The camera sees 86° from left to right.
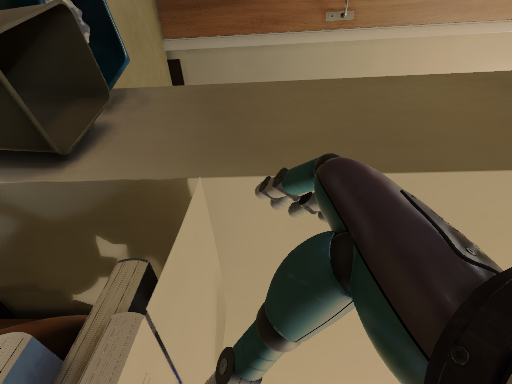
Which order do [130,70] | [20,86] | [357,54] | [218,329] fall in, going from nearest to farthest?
[218,329]
[20,86]
[130,70]
[357,54]

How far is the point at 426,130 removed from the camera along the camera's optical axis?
1.430 feet

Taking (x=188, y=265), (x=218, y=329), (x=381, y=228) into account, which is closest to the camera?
(x=381, y=228)

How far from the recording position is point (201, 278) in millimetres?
291

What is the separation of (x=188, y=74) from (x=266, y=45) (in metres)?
0.509

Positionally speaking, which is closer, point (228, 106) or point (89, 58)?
point (89, 58)

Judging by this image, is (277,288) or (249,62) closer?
(277,288)

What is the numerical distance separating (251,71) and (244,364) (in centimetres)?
176.7

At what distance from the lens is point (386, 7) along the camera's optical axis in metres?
1.474

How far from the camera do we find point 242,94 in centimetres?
64.8

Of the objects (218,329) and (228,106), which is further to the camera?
(228,106)

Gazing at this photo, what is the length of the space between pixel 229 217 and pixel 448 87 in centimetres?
57.5

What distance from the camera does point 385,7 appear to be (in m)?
1.474

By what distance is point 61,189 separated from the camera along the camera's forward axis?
380mm

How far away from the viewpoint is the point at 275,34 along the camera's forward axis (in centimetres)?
156.0

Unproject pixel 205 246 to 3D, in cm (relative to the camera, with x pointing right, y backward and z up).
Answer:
(-5.7, -31.0, -6.1)

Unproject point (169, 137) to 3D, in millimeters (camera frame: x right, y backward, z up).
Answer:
(-147, -468, 93)

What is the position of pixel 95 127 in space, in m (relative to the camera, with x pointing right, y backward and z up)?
(-0.306, -0.525, 0.123)

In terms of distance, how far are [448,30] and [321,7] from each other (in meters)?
0.712

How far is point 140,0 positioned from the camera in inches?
52.63

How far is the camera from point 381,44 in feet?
5.168

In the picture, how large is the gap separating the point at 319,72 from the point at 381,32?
0.378 m

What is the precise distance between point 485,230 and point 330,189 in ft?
1.342
